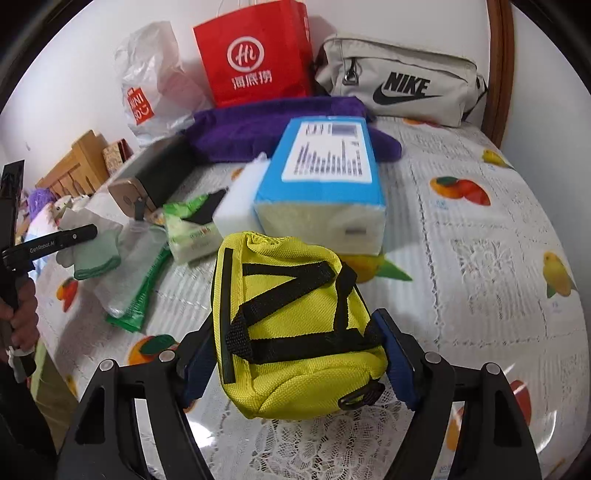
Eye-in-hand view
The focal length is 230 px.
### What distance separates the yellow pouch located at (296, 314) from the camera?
Maybe 9.4 centimetres.

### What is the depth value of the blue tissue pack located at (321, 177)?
I'd say 15.2 centimetres.

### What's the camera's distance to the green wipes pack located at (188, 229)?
Its depth is about 18.0 centimetres.

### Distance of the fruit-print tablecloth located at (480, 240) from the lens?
About 16.7 centimetres.

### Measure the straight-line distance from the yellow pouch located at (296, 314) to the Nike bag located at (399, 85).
About 44.9 centimetres.

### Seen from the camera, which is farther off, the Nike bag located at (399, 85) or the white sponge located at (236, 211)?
The Nike bag, it's more distant.

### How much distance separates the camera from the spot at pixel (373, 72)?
Around 31.6 centimetres.

